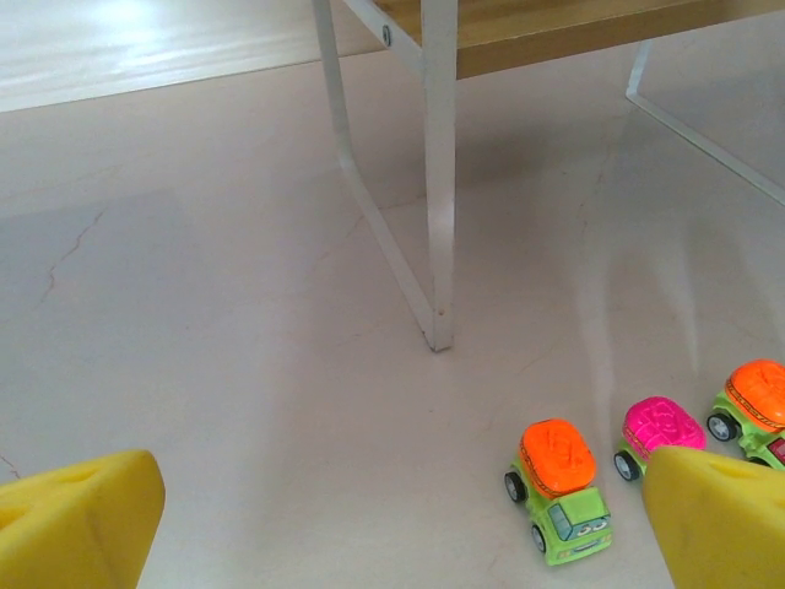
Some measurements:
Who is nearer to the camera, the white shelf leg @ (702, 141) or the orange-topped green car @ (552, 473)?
the orange-topped green car
